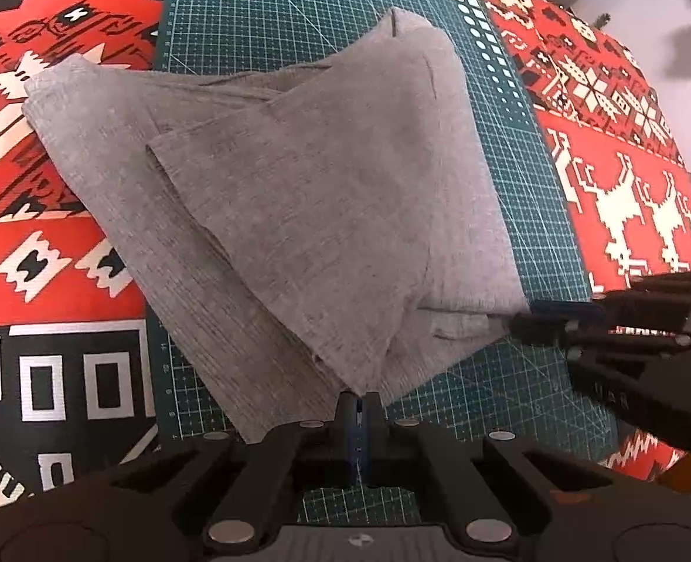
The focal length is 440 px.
- the spot at pixel [521, 237] depth value: 279 mm.
- the spot at pixel [341, 119] z distance from camera: 227 mm.
- depth at the spot at pixel [599, 362]: 160 mm.
